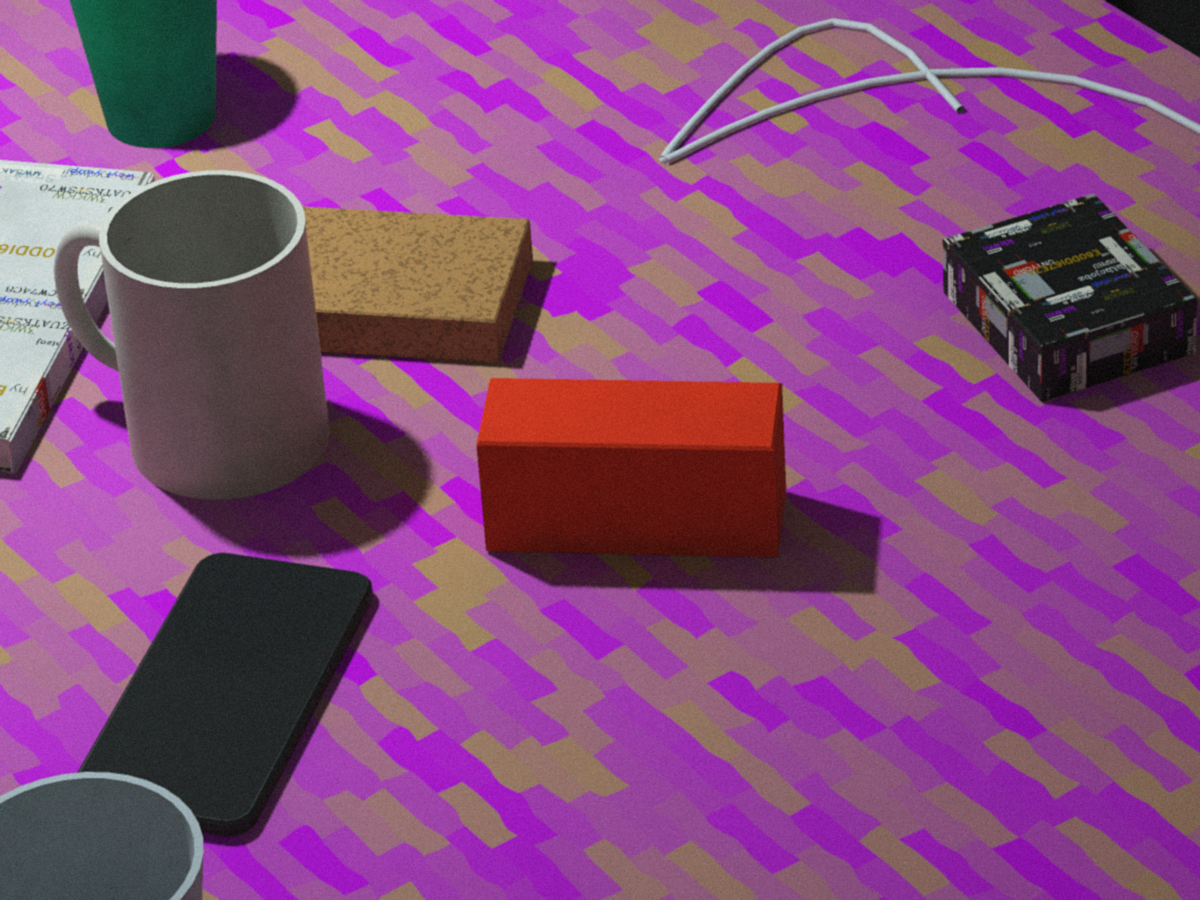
Query: How far is it from the surface at (70, 820) over to the box near (1069, 297), in feet?
Result: 1.7ft.
Query: Is the separation between the surface at (239, 538) and the camera under 4ft?
Result: No.
Query: What distance separates the phone near (232, 684) from the mug near (207, 344), in feet?
Result: 0.5ft.
Query: Out of the box near (1069, 297) and the surface at (70, 820), which is closer in?
Result: The surface at (70, 820).
Query: How far is the phone near (232, 684) from where the picture was taken, in feet?
Result: 5.6ft.
